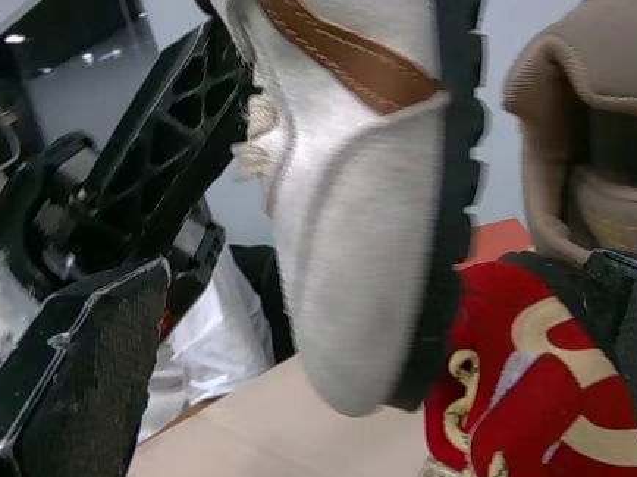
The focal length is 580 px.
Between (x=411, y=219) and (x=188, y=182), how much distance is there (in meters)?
0.068

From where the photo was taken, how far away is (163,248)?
160 millimetres

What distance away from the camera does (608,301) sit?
9.4 cm

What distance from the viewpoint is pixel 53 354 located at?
0.066 metres

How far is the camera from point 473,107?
111mm

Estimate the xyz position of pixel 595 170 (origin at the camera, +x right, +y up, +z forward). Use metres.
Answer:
(0.107, 0.026, 0.217)

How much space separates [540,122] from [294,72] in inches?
4.78

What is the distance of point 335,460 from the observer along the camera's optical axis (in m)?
0.509

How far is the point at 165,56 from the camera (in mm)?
153

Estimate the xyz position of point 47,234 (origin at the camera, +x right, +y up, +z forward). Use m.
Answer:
(-0.074, 0.001, 0.157)

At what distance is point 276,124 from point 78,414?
0.073 m

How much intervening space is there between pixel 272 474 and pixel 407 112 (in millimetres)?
475

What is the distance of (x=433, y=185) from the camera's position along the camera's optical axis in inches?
4.38

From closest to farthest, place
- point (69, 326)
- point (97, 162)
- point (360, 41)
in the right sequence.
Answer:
1. point (69, 326)
2. point (360, 41)
3. point (97, 162)

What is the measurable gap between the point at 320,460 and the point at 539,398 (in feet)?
1.230

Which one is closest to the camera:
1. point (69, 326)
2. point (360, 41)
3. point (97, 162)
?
point (69, 326)

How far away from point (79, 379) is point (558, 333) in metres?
0.164

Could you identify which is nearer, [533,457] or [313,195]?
[313,195]

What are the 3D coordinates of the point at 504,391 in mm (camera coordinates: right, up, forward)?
(59, -49, 182)

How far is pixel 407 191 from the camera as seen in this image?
0.111m

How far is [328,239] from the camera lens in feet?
0.385

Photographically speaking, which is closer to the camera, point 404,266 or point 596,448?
point 404,266
